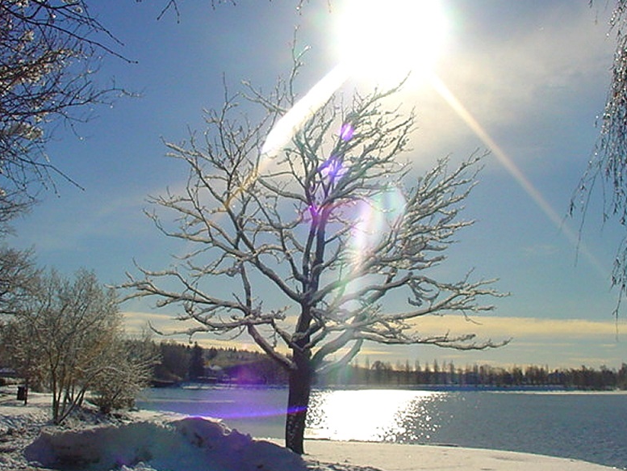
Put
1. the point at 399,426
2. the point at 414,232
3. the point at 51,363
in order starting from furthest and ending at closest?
the point at 399,426
the point at 51,363
the point at 414,232

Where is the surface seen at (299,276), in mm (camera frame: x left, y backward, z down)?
(334, -16239, 999)

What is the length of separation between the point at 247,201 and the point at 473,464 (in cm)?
792

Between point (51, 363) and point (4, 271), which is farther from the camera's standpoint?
point (51, 363)

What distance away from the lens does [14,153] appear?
17.2 ft

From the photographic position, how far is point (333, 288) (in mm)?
15823

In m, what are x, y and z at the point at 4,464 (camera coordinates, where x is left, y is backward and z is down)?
(6.34, -13.70, 4.70)

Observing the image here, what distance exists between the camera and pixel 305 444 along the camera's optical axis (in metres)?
18.3

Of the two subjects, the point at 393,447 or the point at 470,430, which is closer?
the point at 393,447

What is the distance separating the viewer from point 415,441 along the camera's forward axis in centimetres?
3864

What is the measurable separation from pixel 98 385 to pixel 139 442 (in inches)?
1003

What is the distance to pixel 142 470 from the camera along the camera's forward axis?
11.8 meters

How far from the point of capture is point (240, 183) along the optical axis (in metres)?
16.2

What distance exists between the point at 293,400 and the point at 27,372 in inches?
1141

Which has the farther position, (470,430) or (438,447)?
(470,430)

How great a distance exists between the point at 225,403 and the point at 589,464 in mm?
68191

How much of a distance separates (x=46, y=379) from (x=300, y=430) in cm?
2339

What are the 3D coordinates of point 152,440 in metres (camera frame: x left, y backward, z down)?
(3.10, -12.92, 3.96)

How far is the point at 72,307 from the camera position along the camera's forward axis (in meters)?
29.9

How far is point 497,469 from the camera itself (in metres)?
13.5

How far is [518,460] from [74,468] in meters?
9.60

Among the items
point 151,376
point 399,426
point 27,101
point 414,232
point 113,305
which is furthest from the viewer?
point 399,426

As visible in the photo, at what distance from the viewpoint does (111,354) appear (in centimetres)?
3445
